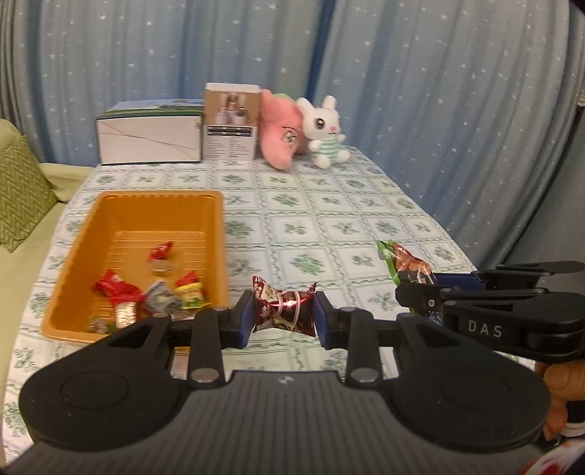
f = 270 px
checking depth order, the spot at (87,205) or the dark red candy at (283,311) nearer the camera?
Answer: dark red candy at (283,311)
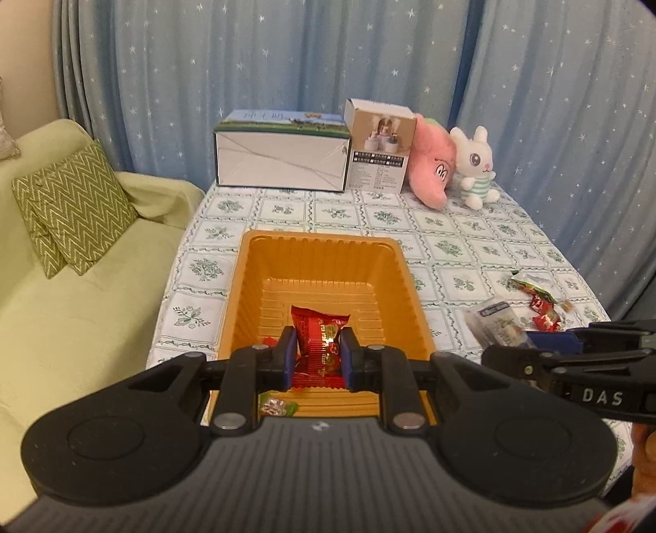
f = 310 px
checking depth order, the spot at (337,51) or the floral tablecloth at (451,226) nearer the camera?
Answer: floral tablecloth at (451,226)
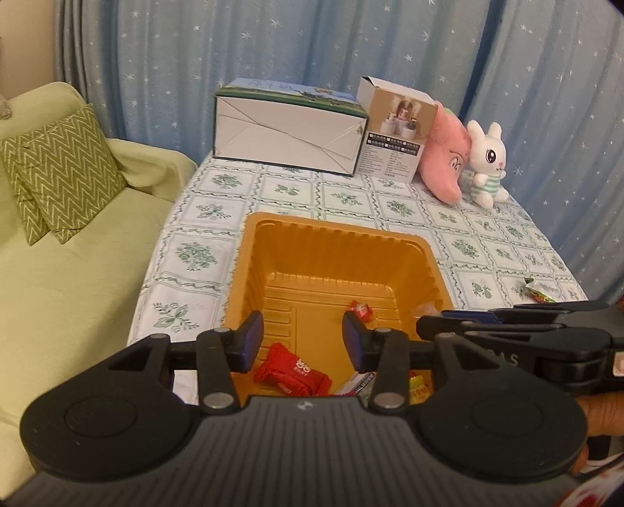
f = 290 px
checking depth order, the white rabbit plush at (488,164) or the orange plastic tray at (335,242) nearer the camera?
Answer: orange plastic tray
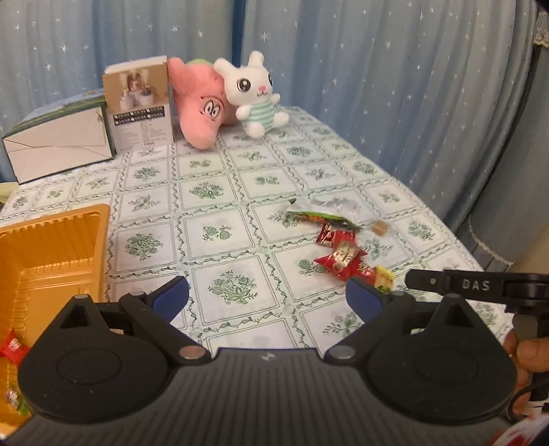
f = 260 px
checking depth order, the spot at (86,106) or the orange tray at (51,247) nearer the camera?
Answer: orange tray at (51,247)
